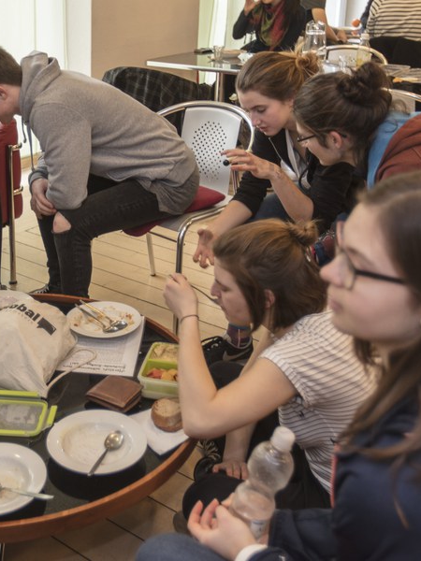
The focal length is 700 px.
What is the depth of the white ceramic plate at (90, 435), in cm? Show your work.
Edge pixels: (46, 442), (147, 442)
Physical span across the line of sight ≈ 22.9 cm
Apparent span = 147 - 46 = 101 px
Depth = focal length · physical span / apparent span = 700 · 22.9 / 101 = 158.7 cm
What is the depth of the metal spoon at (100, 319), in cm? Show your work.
Edge pixels: (77, 305), (125, 327)
Physical span across the line of sight ≈ 15.8 cm
Apparent span = √((125 - 77)² + (327 - 305)²) = 53 px
Depth = focal length · physical span / apparent span = 700 · 15.8 / 53 = 208.7 cm
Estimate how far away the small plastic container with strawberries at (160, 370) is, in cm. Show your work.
Edge pixels: (157, 342), (157, 399)
Physical span across the line of sight ≈ 14.8 cm
Apparent span = 399 - 342 = 57 px
Depth = focal length · physical span / apparent span = 700 · 14.8 / 57 = 181.8 cm
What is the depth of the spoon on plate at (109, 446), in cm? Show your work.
Edge pixels: (124, 436), (87, 474)
Physical span across the line of sight ≈ 11.8 cm
Apparent span = √((124 - 87)² + (474 - 436)²) = 53 px
Depth = focal length · physical span / apparent span = 700 · 11.8 / 53 = 155.8 cm
